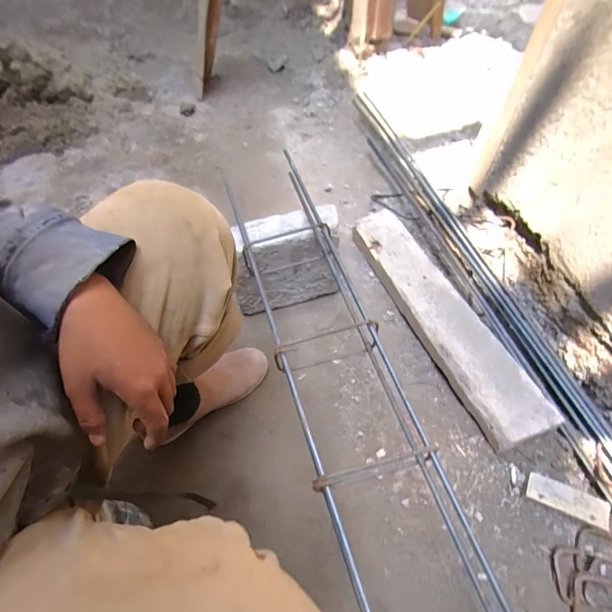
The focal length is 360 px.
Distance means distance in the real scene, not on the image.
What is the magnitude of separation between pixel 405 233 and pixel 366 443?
47.9cm

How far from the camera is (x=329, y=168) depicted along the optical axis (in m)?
1.06

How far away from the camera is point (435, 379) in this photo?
2.286ft

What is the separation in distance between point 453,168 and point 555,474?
89.0cm

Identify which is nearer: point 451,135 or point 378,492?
point 378,492

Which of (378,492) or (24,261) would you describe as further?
(378,492)

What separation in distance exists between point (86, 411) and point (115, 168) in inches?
43.11

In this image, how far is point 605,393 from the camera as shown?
58.3cm

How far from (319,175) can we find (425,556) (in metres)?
0.94

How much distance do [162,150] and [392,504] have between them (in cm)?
121.3

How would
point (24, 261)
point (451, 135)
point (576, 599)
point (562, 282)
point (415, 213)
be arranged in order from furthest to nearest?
point (451, 135), point (415, 213), point (562, 282), point (576, 599), point (24, 261)

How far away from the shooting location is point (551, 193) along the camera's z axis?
0.62 m

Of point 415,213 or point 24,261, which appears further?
point 415,213

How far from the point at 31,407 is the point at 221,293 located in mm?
193

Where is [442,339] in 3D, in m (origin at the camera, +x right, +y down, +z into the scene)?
(0.256, 0.066, 0.683)

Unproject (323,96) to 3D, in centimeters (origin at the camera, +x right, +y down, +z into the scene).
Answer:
(5.6, -72.2, 129.4)

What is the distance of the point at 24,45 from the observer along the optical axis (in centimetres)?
119.7

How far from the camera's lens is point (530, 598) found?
0.49 meters

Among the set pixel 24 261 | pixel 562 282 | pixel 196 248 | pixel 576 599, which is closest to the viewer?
pixel 24 261

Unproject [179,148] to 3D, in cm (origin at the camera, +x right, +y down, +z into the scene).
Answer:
(-41.7, -51.3, 120.1)

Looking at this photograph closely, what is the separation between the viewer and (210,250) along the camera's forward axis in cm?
36.8

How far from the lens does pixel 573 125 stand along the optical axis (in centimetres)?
55.6

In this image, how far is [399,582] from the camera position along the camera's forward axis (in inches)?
20.29
